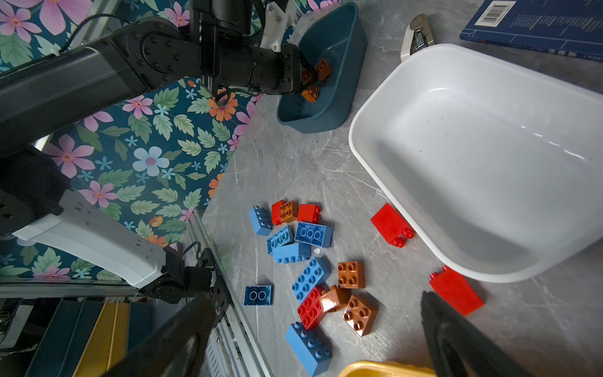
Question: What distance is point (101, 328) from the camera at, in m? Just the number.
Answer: 0.570

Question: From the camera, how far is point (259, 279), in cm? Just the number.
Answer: 43.0

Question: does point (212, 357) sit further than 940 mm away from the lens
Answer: Nope.

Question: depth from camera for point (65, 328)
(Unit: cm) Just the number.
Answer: 53.2

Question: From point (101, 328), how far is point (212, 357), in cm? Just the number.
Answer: 39.0

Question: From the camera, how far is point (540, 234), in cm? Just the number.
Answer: 19.7

